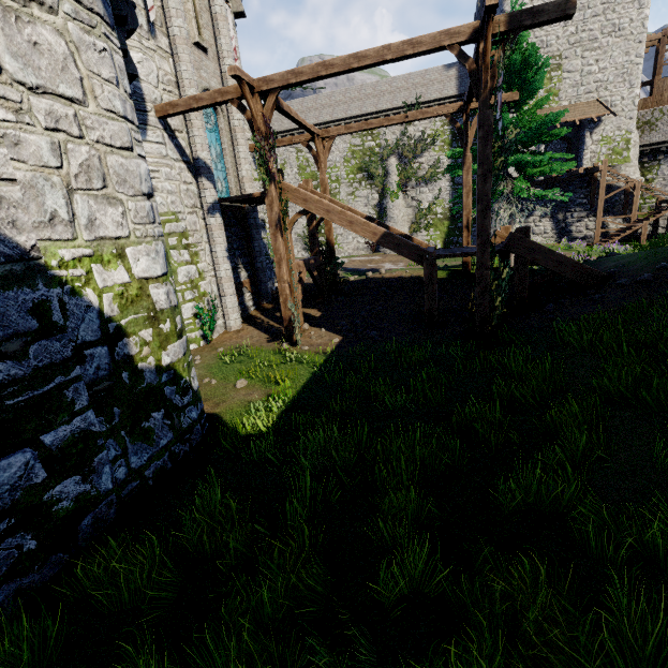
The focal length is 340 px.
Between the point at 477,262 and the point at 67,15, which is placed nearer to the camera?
the point at 67,15

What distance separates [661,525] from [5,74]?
790cm

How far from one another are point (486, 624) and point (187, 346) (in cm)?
579

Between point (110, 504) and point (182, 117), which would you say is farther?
point (182, 117)

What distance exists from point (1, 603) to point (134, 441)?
2.01 metres

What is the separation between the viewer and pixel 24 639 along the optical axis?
3.37 meters

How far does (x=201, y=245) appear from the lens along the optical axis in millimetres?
12748

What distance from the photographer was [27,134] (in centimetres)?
384

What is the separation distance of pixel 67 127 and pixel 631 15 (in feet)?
126

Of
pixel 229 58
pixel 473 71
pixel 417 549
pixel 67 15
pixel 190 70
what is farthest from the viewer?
pixel 229 58

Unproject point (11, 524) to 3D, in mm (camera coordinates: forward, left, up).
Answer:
(3643, 3415, -2017)

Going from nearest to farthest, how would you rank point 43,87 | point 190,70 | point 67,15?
1. point 43,87
2. point 67,15
3. point 190,70

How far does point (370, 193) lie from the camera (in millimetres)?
36119

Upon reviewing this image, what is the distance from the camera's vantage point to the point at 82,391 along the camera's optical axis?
14.4 feet

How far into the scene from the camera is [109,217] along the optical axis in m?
4.79

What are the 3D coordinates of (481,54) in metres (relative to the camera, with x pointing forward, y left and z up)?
(8.12, -3.51, 6.65)

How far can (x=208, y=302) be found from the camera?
1310 centimetres

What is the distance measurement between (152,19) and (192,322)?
366 inches

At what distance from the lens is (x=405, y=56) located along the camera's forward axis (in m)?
8.58

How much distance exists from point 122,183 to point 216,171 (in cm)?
1014

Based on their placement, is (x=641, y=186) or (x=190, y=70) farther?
(x=641, y=186)

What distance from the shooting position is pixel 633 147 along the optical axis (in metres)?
27.3

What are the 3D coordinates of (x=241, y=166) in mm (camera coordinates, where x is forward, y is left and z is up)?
(14785, 3987, 7206)
